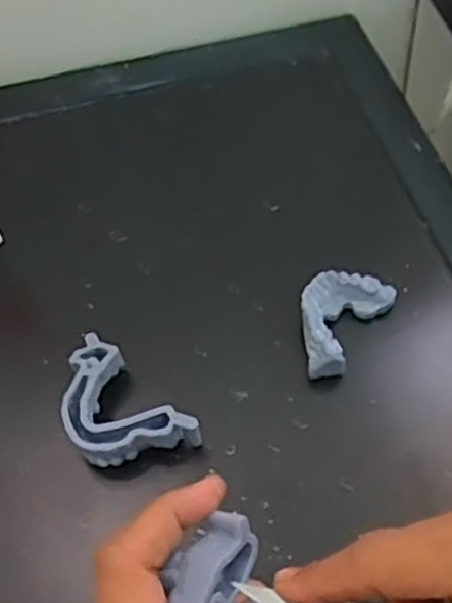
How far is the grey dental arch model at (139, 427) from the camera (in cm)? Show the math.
Edges: (83, 335), (202, 444)
Physical size ~ 8.2 cm
Size in pixels = sqrt((202 - 83)**2 + (444 - 335)**2) = 161 px
Focal length ~ 750 px
Depth = focal length * physical size / size in pixels = 750 * 8.2 / 161 = 38.2 cm
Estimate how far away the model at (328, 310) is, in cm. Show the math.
Edges: (333, 270), (333, 377)
Physical size ~ 6.0 cm
Size in pixels = 377 - 270 = 107 px
Depth = focal length * physical size / size in pixels = 750 * 6.0 / 107 = 42.1 cm
